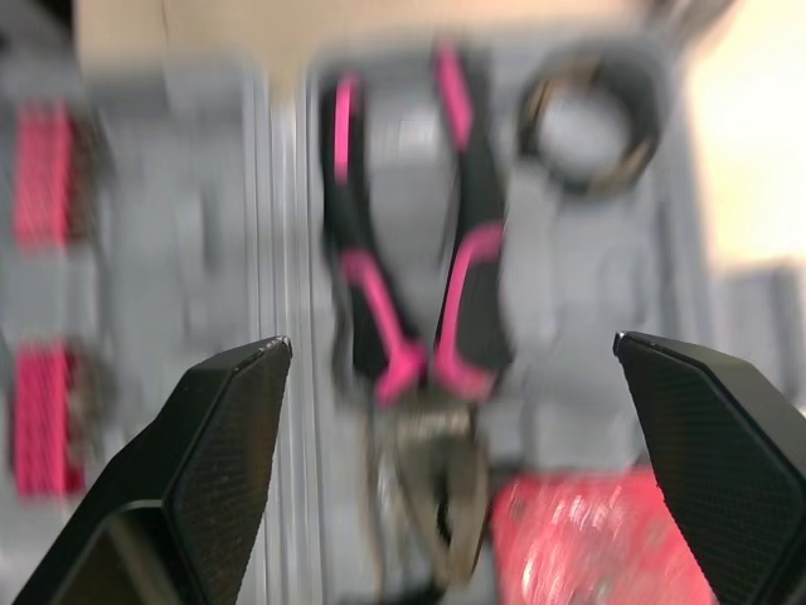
Question: If I tell you to grab whichever is farther right in the image, which do you take, the pliers at (471, 347) or the black tape roll at (620, 78)?
Answer: the black tape roll

Question: If someone viewed this photo upside down, would the black tape roll at (620, 78) look lower than the pliers at (471, 347) to them?
Answer: yes

Question: So that the arms' paths don't cross, which object should the left-hand arm in the image handle, the pliers at (471, 347) or the black tape roll at (620, 78)?
Answer: the pliers

